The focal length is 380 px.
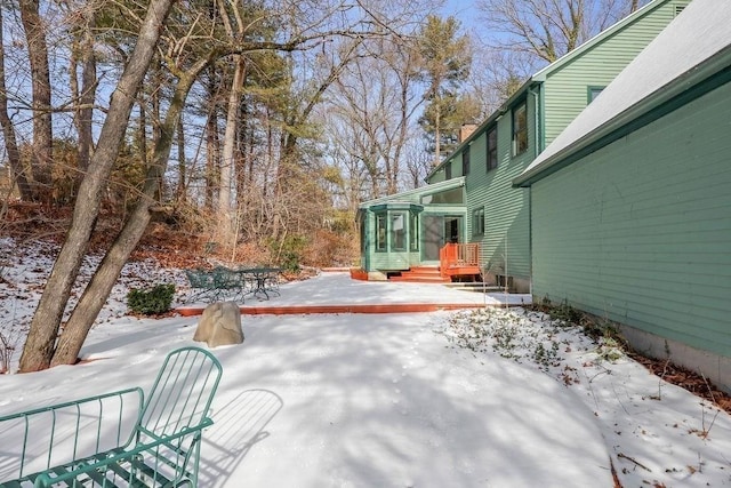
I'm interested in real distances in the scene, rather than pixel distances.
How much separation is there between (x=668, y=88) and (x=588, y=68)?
7.64 meters

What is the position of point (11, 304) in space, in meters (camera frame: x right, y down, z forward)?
(-7.01, 1.20, 7.45)

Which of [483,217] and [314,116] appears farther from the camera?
[314,116]

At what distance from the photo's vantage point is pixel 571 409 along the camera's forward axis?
3586 mm

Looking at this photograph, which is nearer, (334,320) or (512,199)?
(334,320)

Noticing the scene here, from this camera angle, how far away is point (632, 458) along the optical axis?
283 centimetres

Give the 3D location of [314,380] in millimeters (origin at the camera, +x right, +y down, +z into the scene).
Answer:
(-582, 1556, 4297)

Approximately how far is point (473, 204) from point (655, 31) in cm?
725

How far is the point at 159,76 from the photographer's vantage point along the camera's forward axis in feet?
26.5

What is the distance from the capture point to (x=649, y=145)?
4977 mm

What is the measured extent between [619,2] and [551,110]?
1564 cm

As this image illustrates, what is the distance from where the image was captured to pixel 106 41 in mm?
6703

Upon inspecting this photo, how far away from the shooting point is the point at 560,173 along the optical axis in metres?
7.61

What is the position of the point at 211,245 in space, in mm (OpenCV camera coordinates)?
(-6328, 47, 15461)

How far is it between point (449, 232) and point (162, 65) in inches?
484

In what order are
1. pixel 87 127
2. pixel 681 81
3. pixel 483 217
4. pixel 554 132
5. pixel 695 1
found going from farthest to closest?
1. pixel 483 217
2. pixel 554 132
3. pixel 87 127
4. pixel 695 1
5. pixel 681 81

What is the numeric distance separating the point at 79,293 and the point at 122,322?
2568mm

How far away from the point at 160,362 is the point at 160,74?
19.9ft

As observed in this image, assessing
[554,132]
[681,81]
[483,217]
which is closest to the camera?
[681,81]

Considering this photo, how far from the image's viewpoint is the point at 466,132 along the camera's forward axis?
62.5 ft

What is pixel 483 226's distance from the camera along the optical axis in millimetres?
13883

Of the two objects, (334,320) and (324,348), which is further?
(334,320)

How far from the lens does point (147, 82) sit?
7.73 metres
